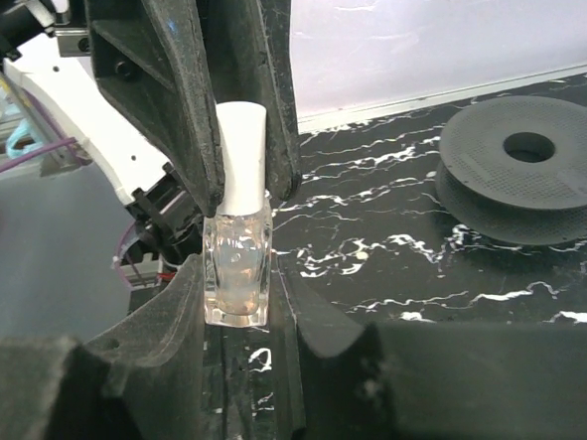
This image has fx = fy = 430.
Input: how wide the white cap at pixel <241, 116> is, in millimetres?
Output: about 12 mm
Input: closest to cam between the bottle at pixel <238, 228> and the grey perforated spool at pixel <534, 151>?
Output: the bottle
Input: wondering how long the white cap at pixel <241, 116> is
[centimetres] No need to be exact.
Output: about 3 cm
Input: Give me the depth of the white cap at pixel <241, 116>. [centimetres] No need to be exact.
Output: about 12 cm
